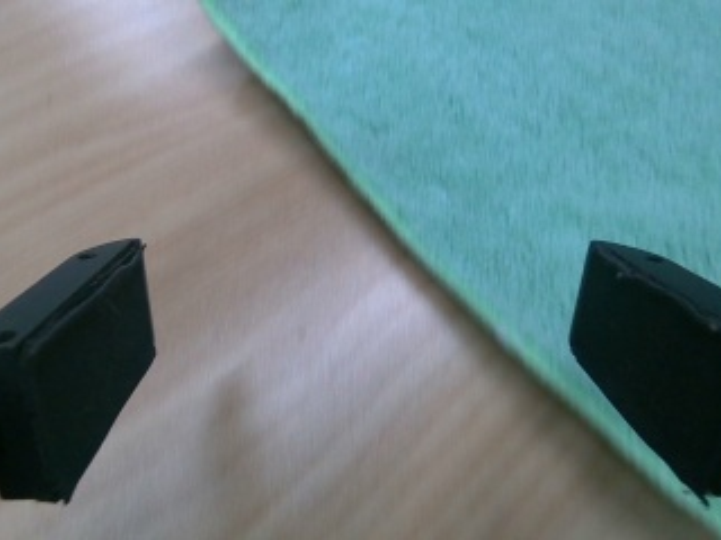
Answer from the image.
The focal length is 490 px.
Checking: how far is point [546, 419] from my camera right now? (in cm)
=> 12.7
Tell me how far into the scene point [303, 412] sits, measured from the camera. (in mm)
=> 126
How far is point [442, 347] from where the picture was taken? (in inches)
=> 5.3
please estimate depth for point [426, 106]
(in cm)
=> 17.4
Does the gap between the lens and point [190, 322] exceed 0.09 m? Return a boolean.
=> True
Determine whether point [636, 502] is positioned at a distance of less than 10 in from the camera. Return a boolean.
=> True
